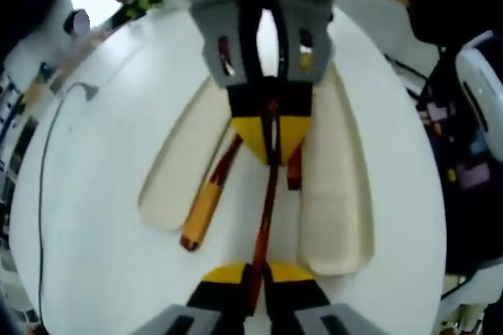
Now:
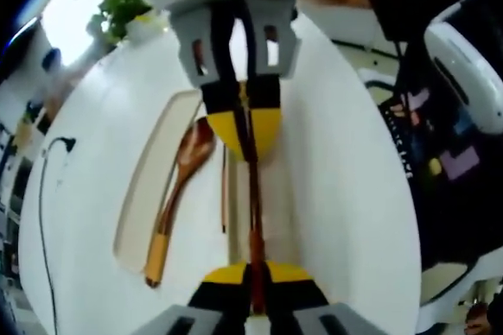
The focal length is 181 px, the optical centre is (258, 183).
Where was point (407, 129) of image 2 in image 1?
[432, 135]
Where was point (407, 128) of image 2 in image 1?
[432, 135]
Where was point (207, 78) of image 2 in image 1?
moved
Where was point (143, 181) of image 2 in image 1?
[189, 127]
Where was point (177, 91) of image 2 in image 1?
hidden
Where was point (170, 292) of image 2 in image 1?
[213, 257]
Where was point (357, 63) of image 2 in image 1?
hidden
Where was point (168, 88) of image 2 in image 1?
hidden
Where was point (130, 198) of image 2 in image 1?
[169, 143]
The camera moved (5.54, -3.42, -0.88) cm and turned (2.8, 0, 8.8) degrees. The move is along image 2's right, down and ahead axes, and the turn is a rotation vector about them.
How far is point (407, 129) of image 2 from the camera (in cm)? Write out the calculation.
Match in image 1: (432, 135)
Lens distortion: too large to triangulate
Depth ≈ 20.7 cm
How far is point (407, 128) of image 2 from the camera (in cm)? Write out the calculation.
Match in image 1: (432, 135)
Lens distortion: too large to triangulate
Depth ≈ 20.7 cm
